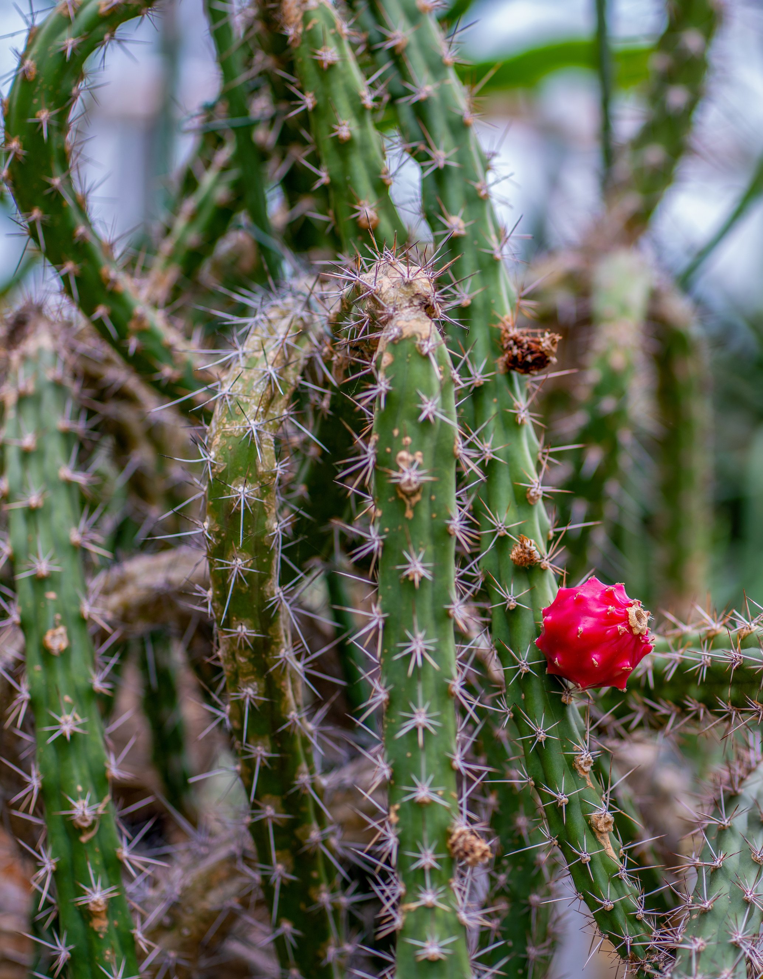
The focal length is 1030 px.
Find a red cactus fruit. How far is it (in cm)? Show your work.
Location: (594, 634)
Edges: (536, 639), (648, 632)
Size in the image = √((648 - 536)² + (639 - 632)²) = 112 px
Physical size ≈ 3.8 cm
Depth = focal length · physical size / size in the image = 1030 · 3.8 / 112 = 34.9 cm
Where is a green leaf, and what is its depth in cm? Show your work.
Location: (558, 61)
Edges: (459, 72), (648, 57)
Size in the image = √((648 - 459)² + (72 - 57)²) = 190 px
Physical size ≈ 12.7 cm
Depth = focal length · physical size / size in the image = 1030 · 12.7 / 190 = 68.8 cm
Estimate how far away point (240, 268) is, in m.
0.56
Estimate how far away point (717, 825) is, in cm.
36.9
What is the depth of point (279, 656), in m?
0.38
